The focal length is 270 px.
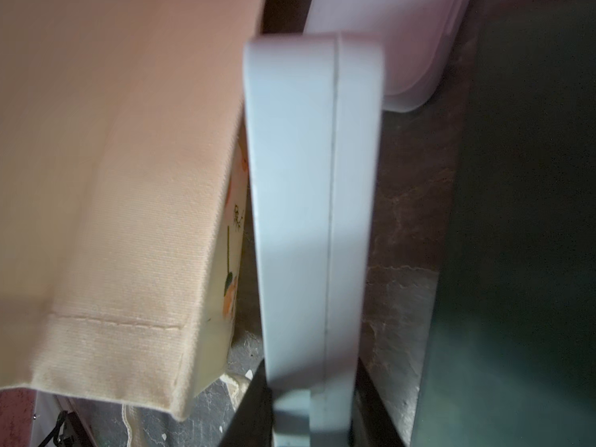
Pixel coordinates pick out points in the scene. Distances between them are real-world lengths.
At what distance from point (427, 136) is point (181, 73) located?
138 mm

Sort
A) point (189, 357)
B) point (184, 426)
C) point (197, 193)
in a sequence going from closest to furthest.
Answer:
point (189, 357), point (197, 193), point (184, 426)

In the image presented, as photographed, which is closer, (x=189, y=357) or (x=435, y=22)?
(x=189, y=357)

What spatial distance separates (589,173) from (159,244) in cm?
17.1

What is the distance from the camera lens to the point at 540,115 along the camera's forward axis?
0.343ft

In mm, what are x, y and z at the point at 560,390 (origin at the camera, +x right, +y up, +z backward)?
(98, -58, -97)

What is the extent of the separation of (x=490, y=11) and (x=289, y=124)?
0.538 ft

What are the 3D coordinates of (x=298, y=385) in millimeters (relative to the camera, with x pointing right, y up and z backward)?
(0, -37, -65)

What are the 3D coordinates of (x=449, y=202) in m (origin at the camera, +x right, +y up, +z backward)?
(0.083, 0.011, -0.145)

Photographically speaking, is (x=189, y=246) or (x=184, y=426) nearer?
(x=189, y=246)

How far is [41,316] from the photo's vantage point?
0.355 feet

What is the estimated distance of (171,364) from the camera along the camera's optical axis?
0.342 ft

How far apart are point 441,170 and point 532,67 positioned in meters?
0.054

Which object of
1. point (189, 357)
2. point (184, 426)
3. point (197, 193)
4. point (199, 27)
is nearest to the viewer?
point (189, 357)

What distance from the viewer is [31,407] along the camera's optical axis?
59.5 cm

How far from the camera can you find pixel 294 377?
0.064 metres

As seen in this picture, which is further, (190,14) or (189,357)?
(190,14)

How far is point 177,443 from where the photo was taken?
0.283 metres

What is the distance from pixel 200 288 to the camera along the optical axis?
10.9cm

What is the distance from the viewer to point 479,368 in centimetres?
11.3

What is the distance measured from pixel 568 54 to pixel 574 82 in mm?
11

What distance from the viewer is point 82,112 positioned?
0.126 m

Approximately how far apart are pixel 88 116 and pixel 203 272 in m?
0.089
